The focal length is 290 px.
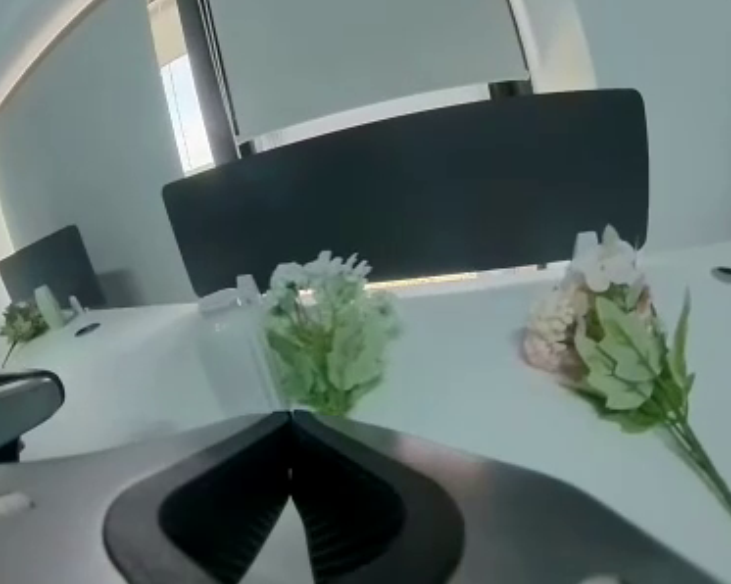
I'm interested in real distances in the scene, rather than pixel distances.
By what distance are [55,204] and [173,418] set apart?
43.47 inches

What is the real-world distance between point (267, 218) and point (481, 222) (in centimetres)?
31.8

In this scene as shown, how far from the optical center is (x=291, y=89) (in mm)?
572

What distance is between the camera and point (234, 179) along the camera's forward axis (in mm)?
414

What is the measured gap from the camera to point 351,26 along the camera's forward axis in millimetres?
506

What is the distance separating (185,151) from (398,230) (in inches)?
23.88

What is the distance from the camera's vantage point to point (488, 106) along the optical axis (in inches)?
13.42

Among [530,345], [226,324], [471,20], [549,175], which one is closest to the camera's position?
[226,324]

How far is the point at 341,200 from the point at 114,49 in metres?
0.831

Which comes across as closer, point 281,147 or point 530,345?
point 530,345

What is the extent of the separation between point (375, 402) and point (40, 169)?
1364 mm

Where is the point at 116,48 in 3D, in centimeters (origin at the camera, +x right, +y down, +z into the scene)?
(-64.9, -67.7, 46.9)

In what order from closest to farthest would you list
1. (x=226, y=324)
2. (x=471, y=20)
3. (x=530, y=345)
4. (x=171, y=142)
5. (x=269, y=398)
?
(x=226, y=324) → (x=269, y=398) → (x=530, y=345) → (x=471, y=20) → (x=171, y=142)

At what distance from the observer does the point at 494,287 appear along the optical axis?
43.1 cm

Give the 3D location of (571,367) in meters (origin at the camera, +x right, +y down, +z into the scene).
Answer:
(0.176, 0.064, 0.235)

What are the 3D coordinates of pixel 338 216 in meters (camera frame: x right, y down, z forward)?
(-0.038, -0.111, 0.425)

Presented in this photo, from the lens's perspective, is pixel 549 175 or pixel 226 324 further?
pixel 549 175

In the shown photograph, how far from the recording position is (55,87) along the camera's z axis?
504 millimetres

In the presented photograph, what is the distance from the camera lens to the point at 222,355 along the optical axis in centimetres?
20.6

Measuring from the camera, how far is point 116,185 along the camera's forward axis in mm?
638

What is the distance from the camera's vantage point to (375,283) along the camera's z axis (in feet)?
1.527

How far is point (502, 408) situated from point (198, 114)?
89.4 cm

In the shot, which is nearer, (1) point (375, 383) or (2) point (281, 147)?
(1) point (375, 383)
